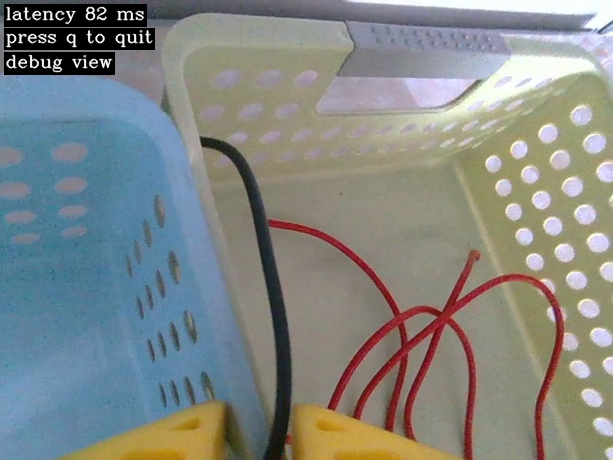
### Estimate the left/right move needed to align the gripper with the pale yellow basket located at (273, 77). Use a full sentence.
The sideways correction needed to align the end effector with the pale yellow basket located at (273, 77) is 0.5 cm right.

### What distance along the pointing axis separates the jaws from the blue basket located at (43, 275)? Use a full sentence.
The approach depth from the fingertips to the blue basket located at (43, 275) is about 7.1 cm.

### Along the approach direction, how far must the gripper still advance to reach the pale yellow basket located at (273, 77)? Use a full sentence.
In the gripper's forward direction, the gap from the tips to the pale yellow basket located at (273, 77) measures 8.4 cm.

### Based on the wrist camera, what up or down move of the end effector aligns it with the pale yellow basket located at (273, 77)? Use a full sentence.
Seen from the wrist camera, the pale yellow basket located at (273, 77) sits off the gripper axis vertically, at 6.6 cm up.

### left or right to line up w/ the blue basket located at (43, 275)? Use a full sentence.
The side of the gripper that the blue basket located at (43, 275) is on is the left.

